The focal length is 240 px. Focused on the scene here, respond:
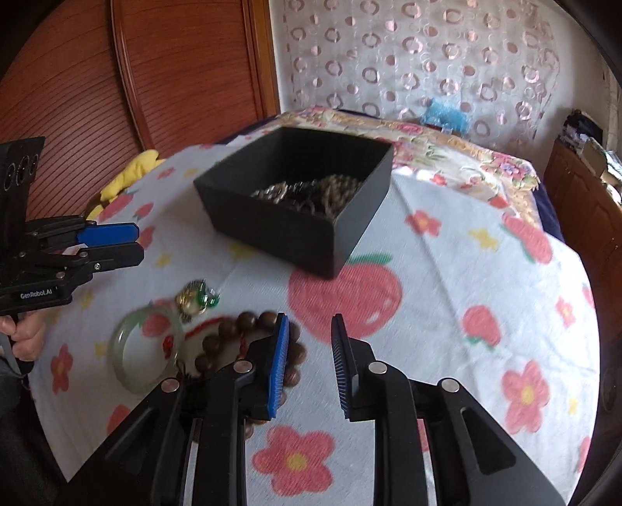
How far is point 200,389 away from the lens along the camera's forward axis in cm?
6.9

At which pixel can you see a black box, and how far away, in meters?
[272,230], 0.159 meters

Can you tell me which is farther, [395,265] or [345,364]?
[395,265]

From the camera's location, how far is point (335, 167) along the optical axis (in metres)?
0.235

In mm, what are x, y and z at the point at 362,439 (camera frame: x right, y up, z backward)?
(28, -94, -100)

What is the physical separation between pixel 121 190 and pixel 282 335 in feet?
2.254

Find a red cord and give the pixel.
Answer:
(202, 326)

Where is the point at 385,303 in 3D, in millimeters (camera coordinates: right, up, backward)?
(51, -28, -153)

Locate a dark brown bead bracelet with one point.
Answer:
[248,326]

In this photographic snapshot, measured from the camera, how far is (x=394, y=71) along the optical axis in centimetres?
131.9

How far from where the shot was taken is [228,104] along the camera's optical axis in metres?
0.937

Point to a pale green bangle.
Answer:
[145,350]

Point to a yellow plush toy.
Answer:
[128,174]

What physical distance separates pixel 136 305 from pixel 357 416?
19.4cm

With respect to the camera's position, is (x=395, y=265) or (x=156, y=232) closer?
(x=395, y=265)

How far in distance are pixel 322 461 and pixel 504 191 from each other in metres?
1.079

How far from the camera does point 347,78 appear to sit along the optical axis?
153.4 cm

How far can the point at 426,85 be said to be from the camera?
51.05 inches

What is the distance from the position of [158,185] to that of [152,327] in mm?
254

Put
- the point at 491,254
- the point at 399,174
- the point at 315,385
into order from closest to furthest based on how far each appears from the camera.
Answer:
1. the point at 315,385
2. the point at 491,254
3. the point at 399,174

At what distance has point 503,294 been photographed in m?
0.144

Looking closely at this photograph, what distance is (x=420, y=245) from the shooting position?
184 millimetres

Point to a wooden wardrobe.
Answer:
[155,78]
